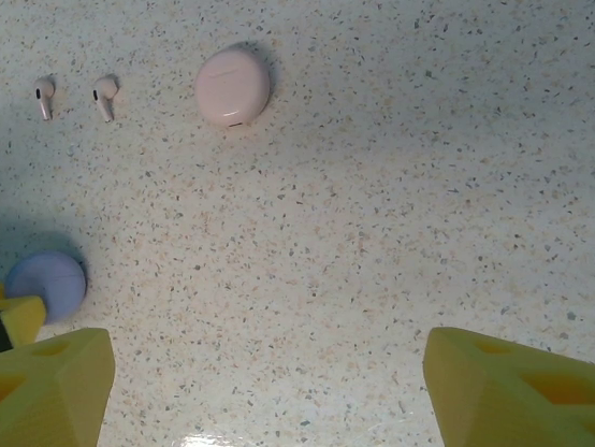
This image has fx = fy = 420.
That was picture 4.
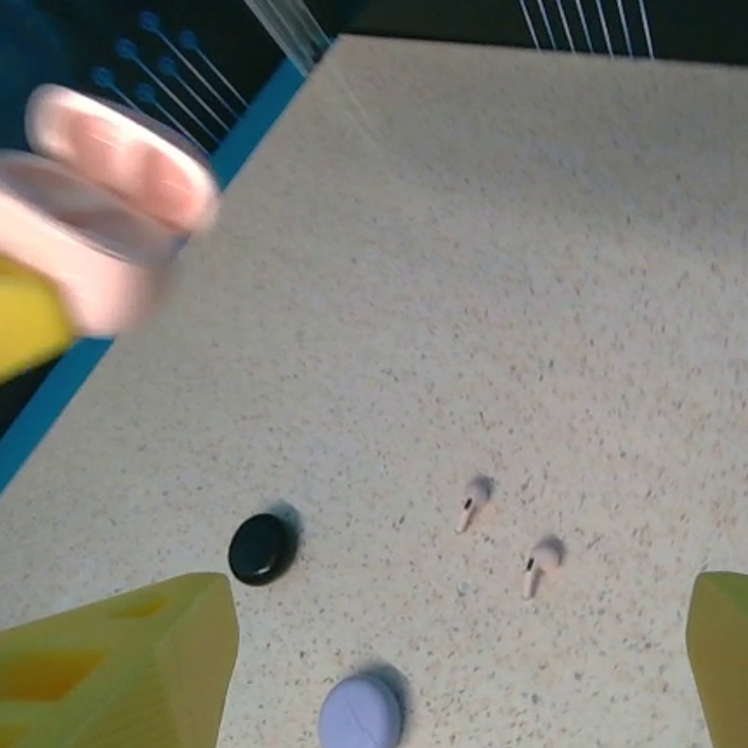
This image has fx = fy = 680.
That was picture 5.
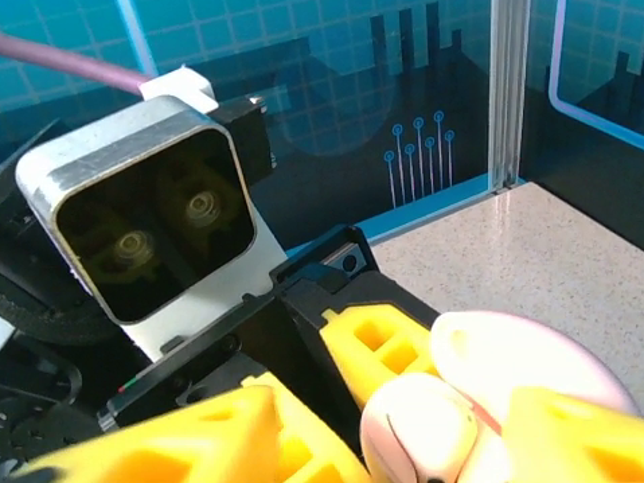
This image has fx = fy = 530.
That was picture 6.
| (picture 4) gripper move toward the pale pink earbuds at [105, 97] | left by 12 centimetres, up by 0 centimetres and forward by 24 centimetres |
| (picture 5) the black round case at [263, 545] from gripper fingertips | 40 centimetres |
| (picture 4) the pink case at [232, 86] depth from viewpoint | 26 centimetres |
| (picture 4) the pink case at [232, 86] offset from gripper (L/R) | left by 2 centimetres |
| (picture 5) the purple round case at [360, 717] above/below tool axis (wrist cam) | down by 28 centimetres |
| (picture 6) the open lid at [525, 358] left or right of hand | right |
